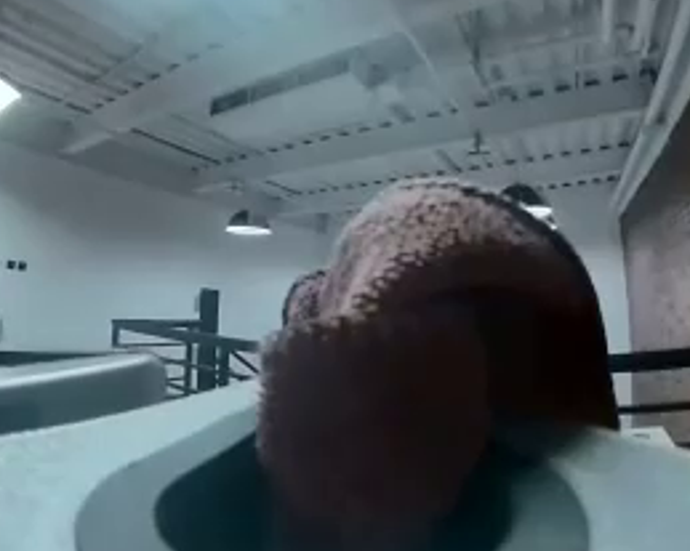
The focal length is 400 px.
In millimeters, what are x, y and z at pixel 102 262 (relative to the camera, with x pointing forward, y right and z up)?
(4375, -2832, 53)

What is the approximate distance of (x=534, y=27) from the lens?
2089 mm

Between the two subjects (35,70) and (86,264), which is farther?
(86,264)

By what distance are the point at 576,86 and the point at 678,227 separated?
1.462m

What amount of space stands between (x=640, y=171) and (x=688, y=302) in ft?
5.530

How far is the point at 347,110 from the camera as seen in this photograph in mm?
2869

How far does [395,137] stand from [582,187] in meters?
4.007

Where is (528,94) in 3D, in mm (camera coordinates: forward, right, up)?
(3131, 1655, 1541)

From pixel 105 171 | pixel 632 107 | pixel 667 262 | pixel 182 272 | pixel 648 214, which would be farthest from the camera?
pixel 182 272

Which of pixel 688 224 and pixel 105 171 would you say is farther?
pixel 105 171

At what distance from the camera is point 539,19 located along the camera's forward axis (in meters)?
2.070

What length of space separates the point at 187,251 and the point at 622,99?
17.380 feet

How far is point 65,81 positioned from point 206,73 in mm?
1562

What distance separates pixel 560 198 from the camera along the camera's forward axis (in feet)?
20.137

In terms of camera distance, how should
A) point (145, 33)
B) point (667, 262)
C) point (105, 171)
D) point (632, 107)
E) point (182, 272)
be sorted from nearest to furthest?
point (145, 33) → point (632, 107) → point (667, 262) → point (105, 171) → point (182, 272)

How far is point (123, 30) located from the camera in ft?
7.330

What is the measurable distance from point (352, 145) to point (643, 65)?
2.835 metres

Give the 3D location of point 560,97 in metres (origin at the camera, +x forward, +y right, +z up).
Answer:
(3.003, 1.897, 1.468)

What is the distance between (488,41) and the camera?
2.240 m

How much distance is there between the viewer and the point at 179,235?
5.253 meters

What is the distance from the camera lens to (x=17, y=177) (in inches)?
135.60

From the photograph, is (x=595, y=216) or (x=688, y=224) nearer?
(x=688, y=224)

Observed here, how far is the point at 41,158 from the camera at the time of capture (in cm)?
361.8
